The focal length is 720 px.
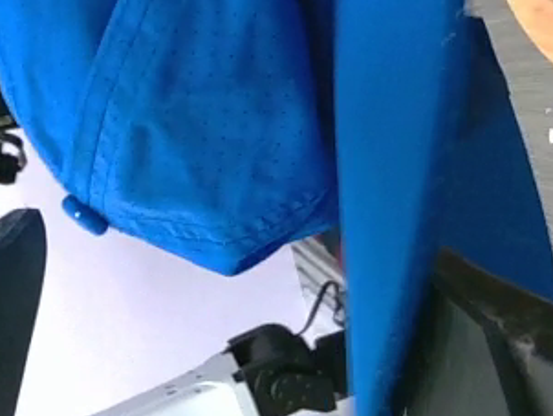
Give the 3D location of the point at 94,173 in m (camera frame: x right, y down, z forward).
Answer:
(-0.044, -0.008, 0.170)

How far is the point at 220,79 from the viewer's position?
0.520 feet

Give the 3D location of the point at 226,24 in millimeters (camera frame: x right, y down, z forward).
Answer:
(-11, -40, 154)

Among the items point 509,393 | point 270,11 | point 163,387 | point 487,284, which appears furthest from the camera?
point 163,387

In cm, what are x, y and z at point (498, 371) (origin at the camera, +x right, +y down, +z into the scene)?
(2.5, 1.8, 8.6)

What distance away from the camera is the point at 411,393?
12.2 centimetres

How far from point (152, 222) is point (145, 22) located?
0.159 ft

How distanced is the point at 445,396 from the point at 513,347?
0.97 inches

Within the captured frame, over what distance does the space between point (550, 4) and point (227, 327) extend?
0.806 meters

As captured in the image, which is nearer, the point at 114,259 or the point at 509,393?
the point at 509,393

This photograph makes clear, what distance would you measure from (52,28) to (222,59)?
0.141ft

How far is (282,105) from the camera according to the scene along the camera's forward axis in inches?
6.31

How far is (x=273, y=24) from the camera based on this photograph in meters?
0.154

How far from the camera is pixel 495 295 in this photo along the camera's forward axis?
10.0 centimetres

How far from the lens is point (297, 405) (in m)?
0.679

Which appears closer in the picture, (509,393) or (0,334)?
(509,393)

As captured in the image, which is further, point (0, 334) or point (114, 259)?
point (114, 259)

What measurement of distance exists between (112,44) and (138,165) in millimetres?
29

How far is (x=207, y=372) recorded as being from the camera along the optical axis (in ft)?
2.253

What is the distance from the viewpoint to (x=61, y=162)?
17.2 cm

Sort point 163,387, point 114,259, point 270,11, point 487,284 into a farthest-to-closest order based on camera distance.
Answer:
point 114,259 → point 163,387 → point 270,11 → point 487,284

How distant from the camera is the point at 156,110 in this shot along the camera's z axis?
0.161 m

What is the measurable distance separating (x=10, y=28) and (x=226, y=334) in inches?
35.42
